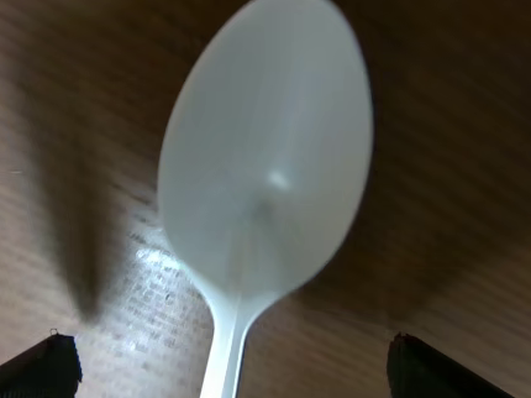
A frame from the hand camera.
the spoon at (264,163) distance from fingertips: 4.8 centimetres
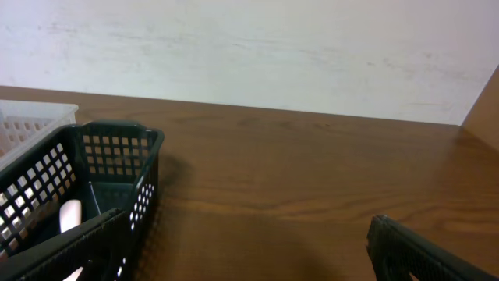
the basket at (90,164) distance from fingertips: 31.2 centimetres
